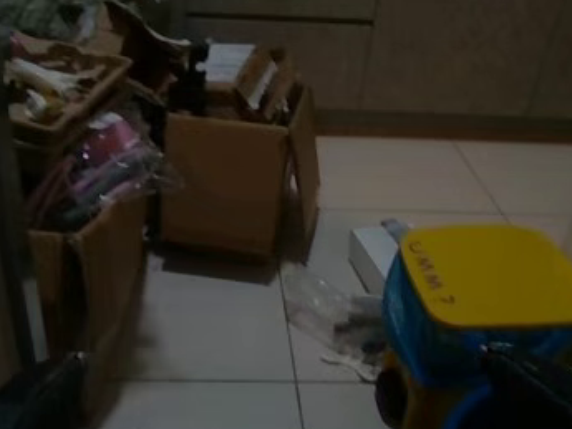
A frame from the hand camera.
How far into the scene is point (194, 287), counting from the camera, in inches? Point (194, 287) sits about 44.8 inches away.
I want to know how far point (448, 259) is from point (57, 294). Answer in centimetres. My estimate is 50.1 centimetres.
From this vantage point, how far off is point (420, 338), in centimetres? About 86.2 centimetres from the camera.
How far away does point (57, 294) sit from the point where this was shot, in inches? It's 30.8 inches away.
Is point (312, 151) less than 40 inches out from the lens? No.
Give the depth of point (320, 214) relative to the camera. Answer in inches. 53.2 inches.
